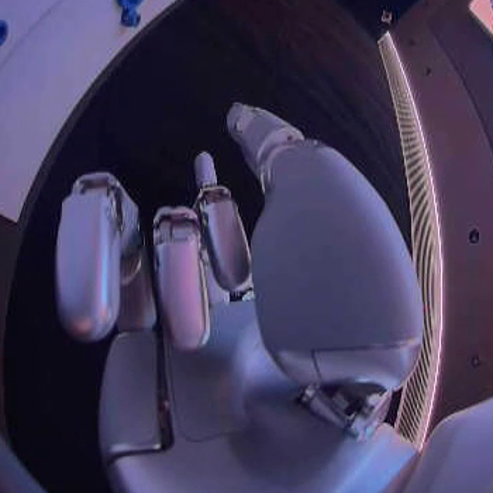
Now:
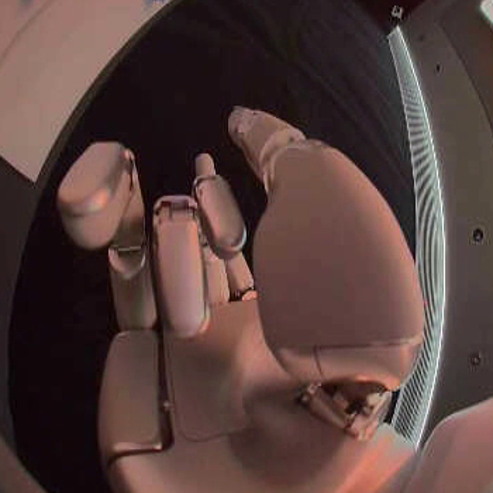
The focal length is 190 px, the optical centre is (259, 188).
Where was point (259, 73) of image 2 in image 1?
[248, 87]
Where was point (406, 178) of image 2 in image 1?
[399, 183]
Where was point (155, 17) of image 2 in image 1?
[133, 41]
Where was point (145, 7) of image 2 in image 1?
[120, 34]
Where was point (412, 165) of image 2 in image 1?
[405, 170]
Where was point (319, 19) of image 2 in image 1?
[307, 28]
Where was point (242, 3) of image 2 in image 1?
[230, 16]
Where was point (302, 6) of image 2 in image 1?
[290, 16]
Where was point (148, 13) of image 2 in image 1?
[124, 39]
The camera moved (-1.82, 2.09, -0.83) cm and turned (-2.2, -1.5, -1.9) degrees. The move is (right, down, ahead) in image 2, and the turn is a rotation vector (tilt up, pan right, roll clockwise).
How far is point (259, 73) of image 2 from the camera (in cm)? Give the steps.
Match in image 1: (248, 87)
Lens distortion: too large to triangulate
Estimated depth ≈ 75.9 cm
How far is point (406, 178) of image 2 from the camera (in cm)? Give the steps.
Match in image 1: (399, 183)
Lens distortion: too large to triangulate
Estimated depth ≈ 124.1 cm
